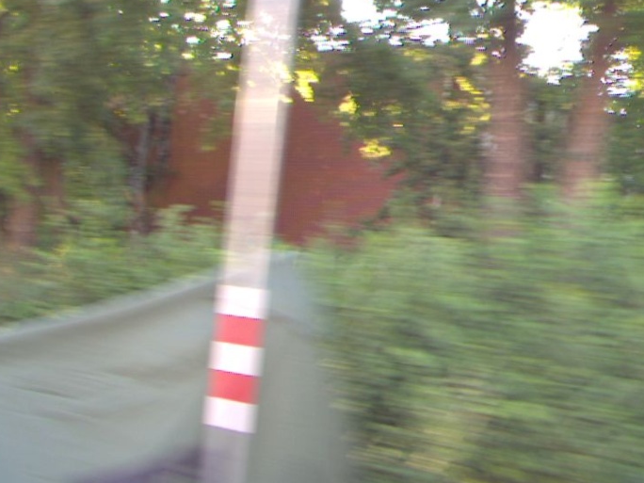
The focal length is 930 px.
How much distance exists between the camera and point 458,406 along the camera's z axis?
4.16 m

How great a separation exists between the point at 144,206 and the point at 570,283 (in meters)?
27.1

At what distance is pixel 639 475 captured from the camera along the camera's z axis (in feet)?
12.4

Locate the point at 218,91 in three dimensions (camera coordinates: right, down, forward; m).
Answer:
(-1.28, -1.88, 13.19)

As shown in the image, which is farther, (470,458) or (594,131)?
(594,131)

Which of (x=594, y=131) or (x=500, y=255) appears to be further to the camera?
(x=594, y=131)

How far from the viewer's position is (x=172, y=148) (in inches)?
1482

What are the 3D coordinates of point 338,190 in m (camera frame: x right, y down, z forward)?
(0.60, -1.56, 31.15)

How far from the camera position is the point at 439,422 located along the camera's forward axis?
4167 mm

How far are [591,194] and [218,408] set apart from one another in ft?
12.0

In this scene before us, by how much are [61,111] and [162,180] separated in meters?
21.6

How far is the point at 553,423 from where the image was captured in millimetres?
3922

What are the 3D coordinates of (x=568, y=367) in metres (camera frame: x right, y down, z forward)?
(1.14, 0.56, 4.24)

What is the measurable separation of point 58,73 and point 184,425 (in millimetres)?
6940

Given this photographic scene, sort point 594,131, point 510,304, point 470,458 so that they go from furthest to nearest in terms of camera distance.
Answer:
point 594,131
point 510,304
point 470,458

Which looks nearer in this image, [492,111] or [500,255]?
[500,255]

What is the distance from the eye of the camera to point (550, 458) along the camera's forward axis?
13.3ft

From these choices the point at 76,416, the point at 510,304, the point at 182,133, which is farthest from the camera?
the point at 182,133

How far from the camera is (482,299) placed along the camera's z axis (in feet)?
16.3

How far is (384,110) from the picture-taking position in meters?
13.0

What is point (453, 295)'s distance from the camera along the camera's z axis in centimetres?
494

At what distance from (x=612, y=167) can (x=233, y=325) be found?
1753cm

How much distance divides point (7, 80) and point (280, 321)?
872 cm
